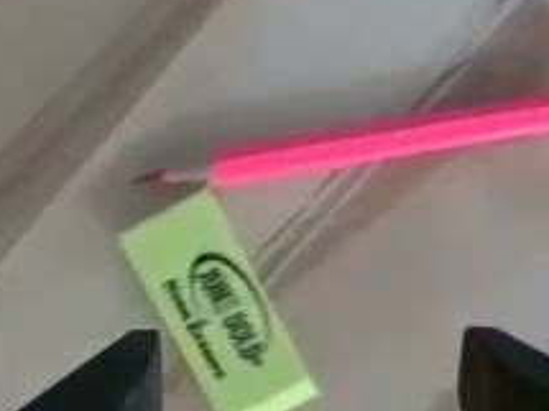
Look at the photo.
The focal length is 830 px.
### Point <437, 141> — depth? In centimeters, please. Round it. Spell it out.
sixteen centimetres

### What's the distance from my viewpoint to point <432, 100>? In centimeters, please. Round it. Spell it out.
sixteen centimetres

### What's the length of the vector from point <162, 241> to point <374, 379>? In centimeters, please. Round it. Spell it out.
five centimetres

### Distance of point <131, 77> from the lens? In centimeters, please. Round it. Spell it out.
fifteen centimetres

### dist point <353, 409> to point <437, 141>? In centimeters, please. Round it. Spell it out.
six centimetres

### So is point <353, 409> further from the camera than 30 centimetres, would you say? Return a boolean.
false

